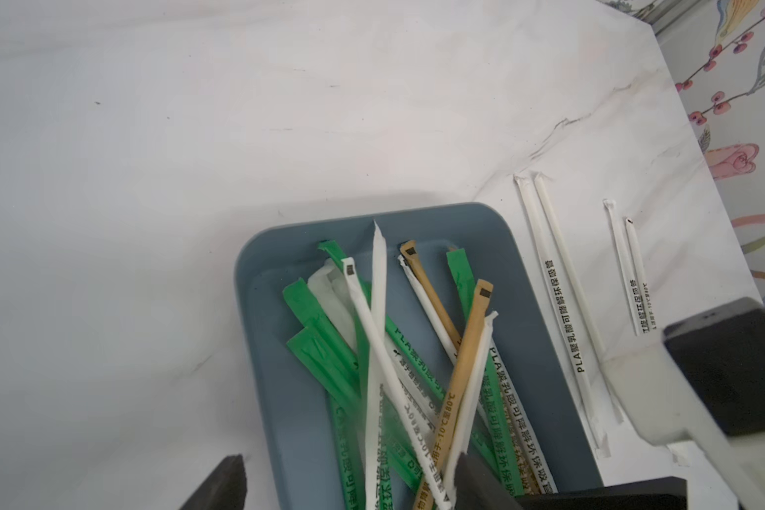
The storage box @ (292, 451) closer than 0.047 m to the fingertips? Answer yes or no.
no
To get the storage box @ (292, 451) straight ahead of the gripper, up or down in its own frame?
down
